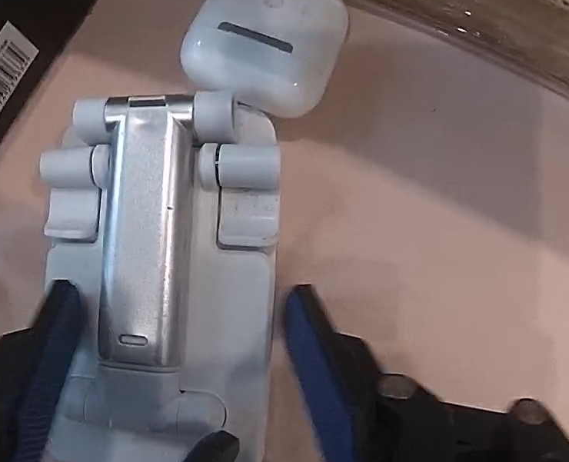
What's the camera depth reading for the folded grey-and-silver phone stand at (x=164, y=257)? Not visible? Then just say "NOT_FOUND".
0.122 meters
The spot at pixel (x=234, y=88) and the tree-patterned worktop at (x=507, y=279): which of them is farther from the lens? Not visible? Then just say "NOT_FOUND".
NOT_FOUND
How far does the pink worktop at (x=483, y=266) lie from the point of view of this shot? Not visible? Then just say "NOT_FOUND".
0.144 meters
